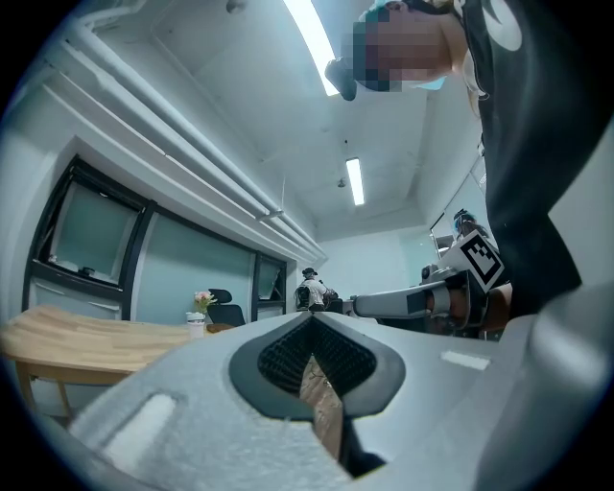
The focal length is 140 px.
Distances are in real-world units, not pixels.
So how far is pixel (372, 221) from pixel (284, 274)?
267.4 centimeters

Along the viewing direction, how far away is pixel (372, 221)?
372.3 centimeters

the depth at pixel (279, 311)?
280.7 centimeters

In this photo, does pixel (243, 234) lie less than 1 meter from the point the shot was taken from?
no

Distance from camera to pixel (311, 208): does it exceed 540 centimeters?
no

